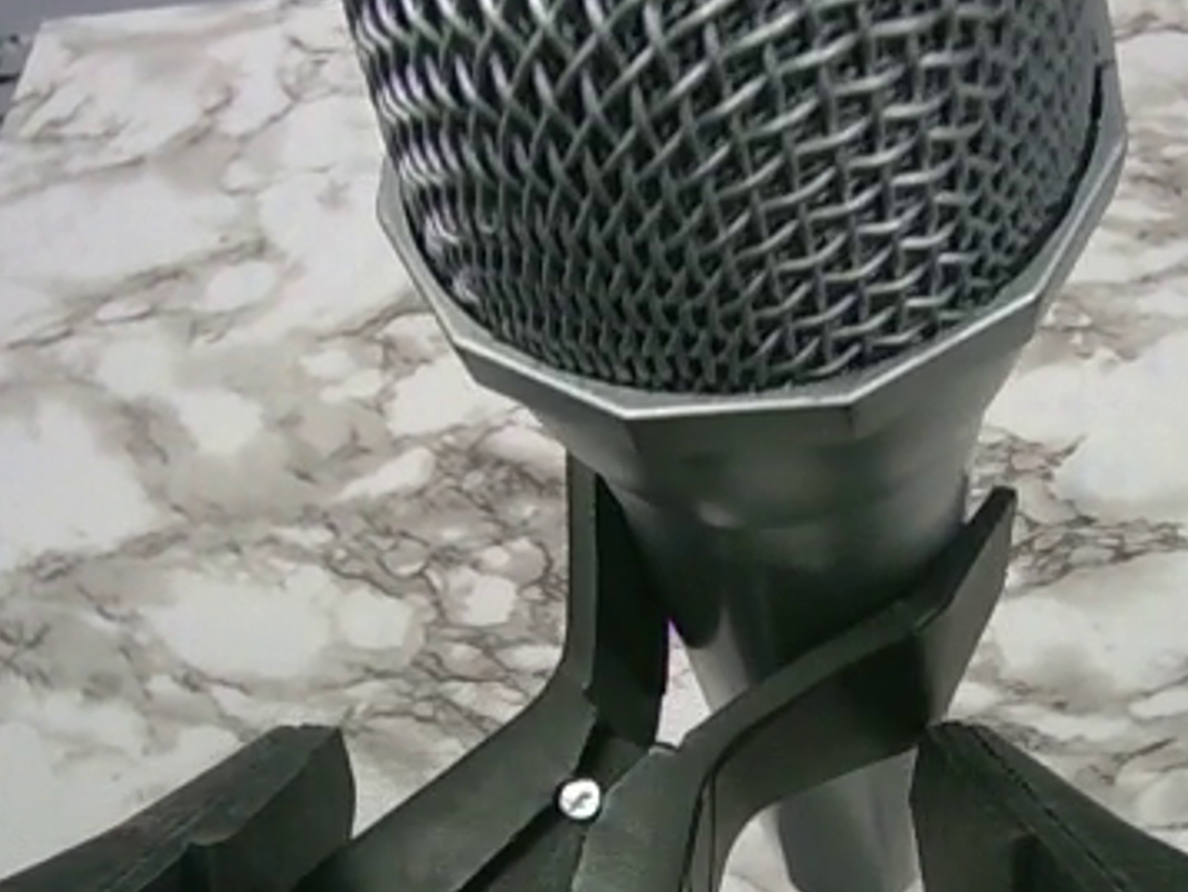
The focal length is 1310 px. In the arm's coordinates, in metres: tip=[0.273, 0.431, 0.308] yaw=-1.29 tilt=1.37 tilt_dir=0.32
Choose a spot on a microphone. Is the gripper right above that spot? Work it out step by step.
Microphone: pixel (737, 64)
Going straight down, the gripper lands at: (631, 762)
Offset right in the image ≈ 0.025 m
Offset up in the image ≈ 0.016 m
Image right, in the arm's axes = (cos(yaw), sin(yaw)) = (cos(-1.29), sin(-1.29)) = (0.277, -0.961)
Image up, in the arm's axes = (-sin(yaw), cos(yaw)) = (0.961, 0.277)
Move = offset right · image right + offset up · image up = 0.025 · (0.277, -0.961) + 0.016 · (0.961, 0.277) = (0.022, -0.020) m
Target = tip + move = (0.273, 0.431) + (0.022, -0.020) = (0.295, 0.411) m
Distance to move = √(0.022² + (-0.020)²) = 0.030 m
Lined up (within 0.02 m)? 0.030 ≥ 0.02, so no
